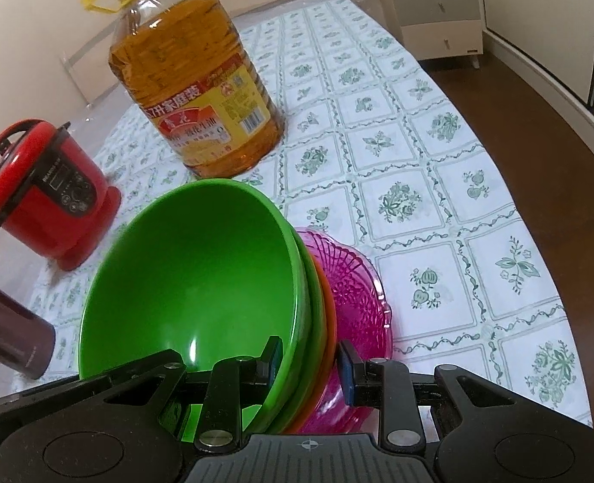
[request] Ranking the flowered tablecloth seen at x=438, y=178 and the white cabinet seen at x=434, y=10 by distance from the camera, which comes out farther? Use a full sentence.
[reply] In terms of distance to the camera, between the flowered tablecloth seen at x=438, y=178 and the white cabinet seen at x=434, y=10 the larger belongs to the white cabinet.
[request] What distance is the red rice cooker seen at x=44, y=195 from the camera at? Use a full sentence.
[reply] Relative to the camera, the red rice cooker seen at x=44, y=195 sits at a depth of 40.3 cm.
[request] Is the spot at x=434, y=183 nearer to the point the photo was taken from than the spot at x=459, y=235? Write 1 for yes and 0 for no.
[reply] 0
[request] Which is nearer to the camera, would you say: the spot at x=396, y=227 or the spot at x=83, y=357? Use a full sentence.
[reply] Comparing the spot at x=396, y=227 and the spot at x=83, y=357, the smaller distance from the camera belongs to the spot at x=83, y=357.
